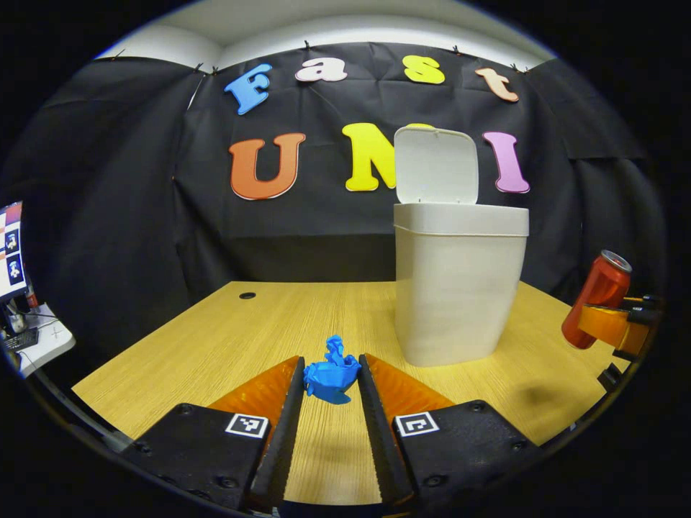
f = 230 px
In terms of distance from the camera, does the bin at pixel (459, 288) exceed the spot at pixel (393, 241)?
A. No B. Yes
A. No

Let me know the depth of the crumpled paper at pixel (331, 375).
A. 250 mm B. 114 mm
B. 114 mm

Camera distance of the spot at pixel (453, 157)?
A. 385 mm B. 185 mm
A. 385 mm

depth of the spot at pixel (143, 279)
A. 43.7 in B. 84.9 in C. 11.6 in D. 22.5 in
D. 22.5 in

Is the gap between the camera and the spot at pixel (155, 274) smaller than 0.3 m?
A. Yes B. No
B. No

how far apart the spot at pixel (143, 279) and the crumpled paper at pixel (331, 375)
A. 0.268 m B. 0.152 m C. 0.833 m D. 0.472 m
C. 0.833 m

